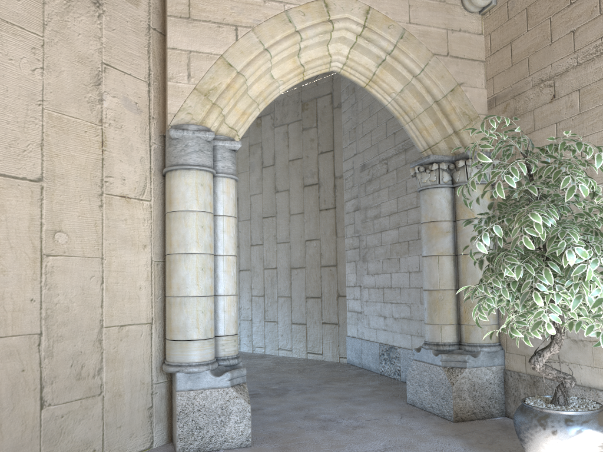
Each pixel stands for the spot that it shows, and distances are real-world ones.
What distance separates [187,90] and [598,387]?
2723 mm

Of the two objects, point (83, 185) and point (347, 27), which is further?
point (347, 27)

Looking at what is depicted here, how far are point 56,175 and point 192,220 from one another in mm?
704

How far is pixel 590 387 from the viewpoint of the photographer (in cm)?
276

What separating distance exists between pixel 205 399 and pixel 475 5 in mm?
3032

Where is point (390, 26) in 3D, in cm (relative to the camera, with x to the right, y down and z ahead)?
(58, -145, 337)

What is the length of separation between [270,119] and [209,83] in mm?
3944

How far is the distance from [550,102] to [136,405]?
9.44 feet

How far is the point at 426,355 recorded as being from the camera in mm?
3541

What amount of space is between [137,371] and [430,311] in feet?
6.28

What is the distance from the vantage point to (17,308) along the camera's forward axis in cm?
223

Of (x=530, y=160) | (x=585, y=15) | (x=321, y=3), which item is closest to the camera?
(x=530, y=160)

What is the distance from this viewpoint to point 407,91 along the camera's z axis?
140 inches

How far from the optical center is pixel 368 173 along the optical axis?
5337 millimetres

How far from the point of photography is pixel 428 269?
355cm

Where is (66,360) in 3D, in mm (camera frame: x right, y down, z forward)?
(-1089, 512, 2421)

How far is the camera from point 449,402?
3.29 metres

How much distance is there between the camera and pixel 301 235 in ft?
20.9

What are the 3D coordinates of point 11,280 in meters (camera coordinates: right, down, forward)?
(-1.23, 0.13, 2.21)

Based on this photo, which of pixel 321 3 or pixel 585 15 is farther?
pixel 321 3

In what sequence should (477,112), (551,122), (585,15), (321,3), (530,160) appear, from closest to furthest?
(530,160) < (585,15) < (551,122) < (321,3) < (477,112)

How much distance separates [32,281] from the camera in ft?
7.53

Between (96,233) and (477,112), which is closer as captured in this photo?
(96,233)
